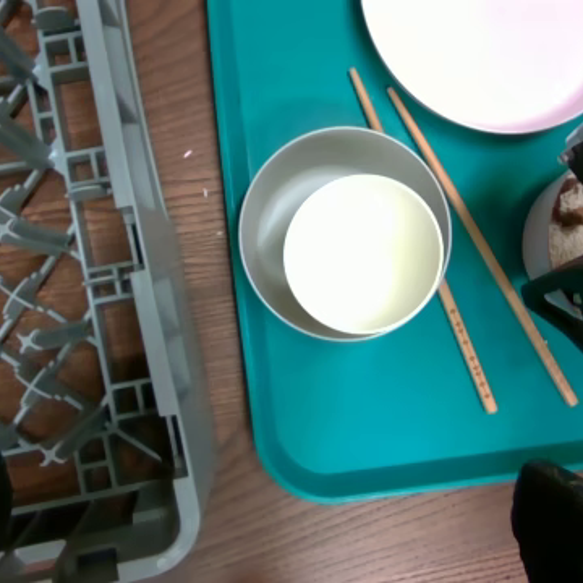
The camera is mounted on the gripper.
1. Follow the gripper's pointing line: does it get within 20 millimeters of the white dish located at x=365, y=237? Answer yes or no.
no
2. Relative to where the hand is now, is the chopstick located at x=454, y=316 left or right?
The chopstick located at x=454, y=316? right.
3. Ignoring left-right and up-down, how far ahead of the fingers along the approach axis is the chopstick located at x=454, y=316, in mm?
229 millimeters along the approach axis.
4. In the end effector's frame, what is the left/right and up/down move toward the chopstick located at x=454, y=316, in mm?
The gripper should go 124 millimeters to the right and 91 millimeters down.
